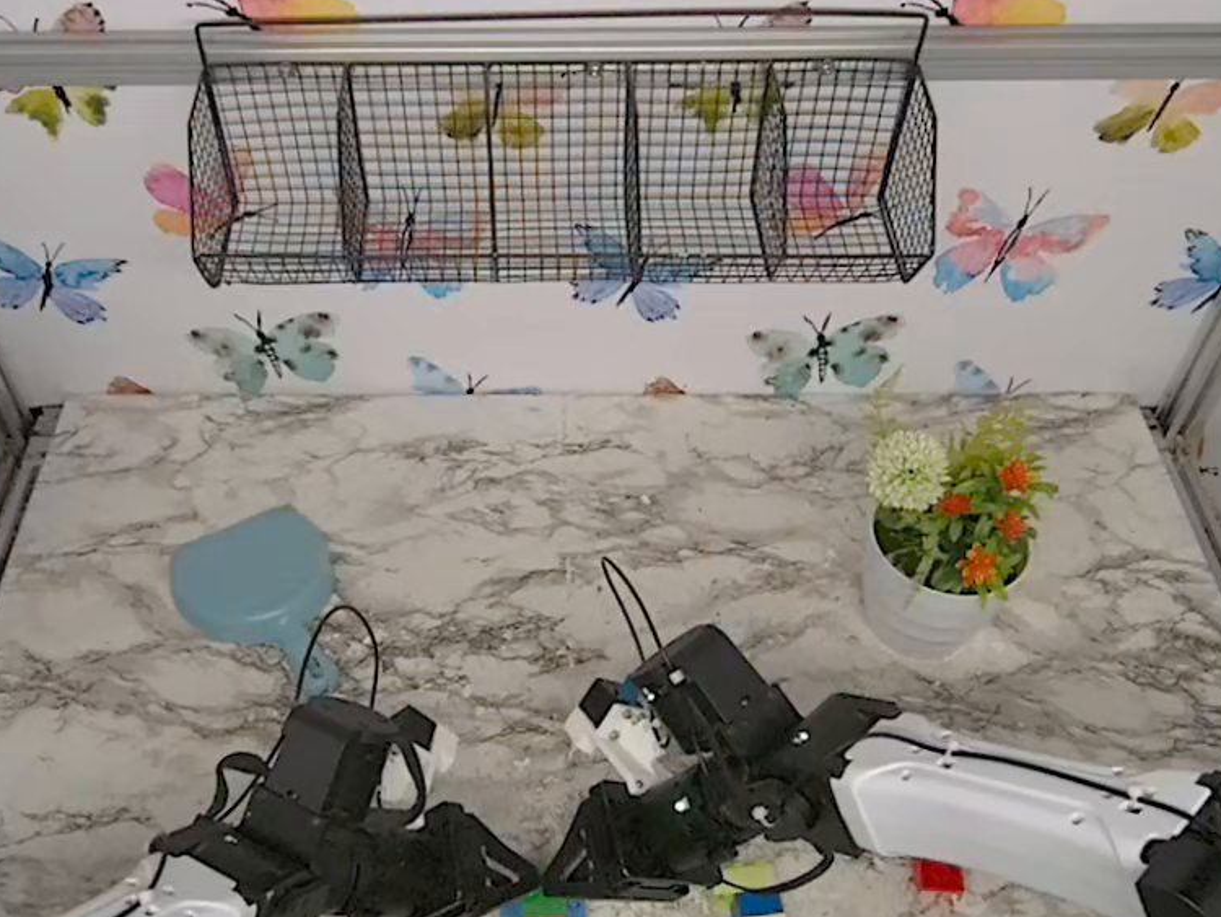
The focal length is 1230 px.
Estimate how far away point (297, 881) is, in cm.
65.4
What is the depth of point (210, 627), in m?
1.08
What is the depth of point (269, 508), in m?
1.16
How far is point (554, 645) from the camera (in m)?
1.06
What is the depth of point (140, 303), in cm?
117.8
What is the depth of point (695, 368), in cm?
124.1
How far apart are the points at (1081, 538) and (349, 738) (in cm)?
76.3
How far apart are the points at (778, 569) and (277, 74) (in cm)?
59.6
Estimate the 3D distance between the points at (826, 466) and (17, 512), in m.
0.79
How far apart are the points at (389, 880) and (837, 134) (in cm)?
67.0
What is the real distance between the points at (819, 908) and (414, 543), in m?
0.48
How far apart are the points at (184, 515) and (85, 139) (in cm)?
34.1
